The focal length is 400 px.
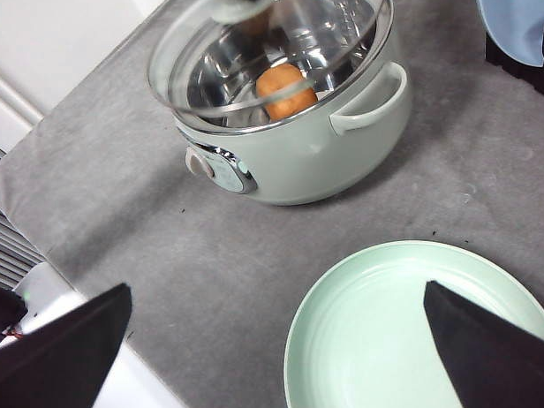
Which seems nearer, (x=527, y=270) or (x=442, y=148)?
(x=527, y=270)

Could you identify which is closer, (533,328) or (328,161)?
(533,328)

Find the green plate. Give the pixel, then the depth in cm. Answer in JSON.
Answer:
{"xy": [403, 333], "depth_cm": 32.6}

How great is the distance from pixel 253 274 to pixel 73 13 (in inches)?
52.16

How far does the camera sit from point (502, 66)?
0.440 m

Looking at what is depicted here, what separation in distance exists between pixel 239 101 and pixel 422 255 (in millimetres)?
292

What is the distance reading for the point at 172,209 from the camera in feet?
1.706

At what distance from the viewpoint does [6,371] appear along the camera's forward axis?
0.226ft

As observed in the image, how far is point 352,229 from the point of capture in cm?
40.3

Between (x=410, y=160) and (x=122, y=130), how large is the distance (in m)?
0.474

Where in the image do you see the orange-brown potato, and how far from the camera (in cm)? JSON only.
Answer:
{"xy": [277, 78], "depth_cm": 42.3}

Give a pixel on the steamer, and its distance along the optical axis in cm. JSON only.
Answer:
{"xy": [314, 156], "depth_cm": 35.7}

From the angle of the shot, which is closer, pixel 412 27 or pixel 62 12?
pixel 412 27

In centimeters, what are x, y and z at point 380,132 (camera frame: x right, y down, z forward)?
(9.7, -6.4, 35.8)

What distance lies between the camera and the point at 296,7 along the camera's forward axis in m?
0.456

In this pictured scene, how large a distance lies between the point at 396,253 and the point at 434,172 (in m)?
0.106

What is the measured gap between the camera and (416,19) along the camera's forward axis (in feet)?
1.765

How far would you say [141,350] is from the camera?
0.422m

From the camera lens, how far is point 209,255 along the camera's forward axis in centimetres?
45.6

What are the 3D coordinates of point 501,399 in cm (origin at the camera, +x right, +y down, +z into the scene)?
(4.6, 3.9, 8.0)
